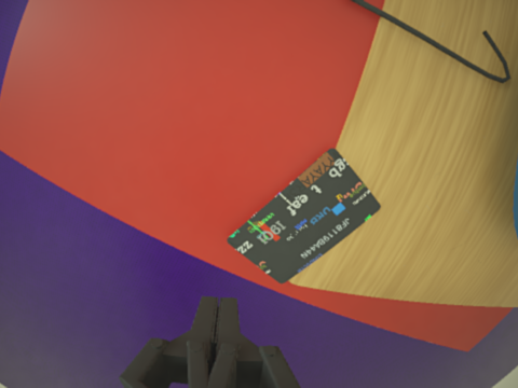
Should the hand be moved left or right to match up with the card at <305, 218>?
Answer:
right
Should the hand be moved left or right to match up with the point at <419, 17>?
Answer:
right
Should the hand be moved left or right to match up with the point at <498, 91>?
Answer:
right
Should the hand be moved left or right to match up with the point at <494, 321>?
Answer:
right
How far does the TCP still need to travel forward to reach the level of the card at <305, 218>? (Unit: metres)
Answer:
about 0.055 m
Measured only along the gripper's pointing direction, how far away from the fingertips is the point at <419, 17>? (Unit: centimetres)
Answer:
about 5.7 cm
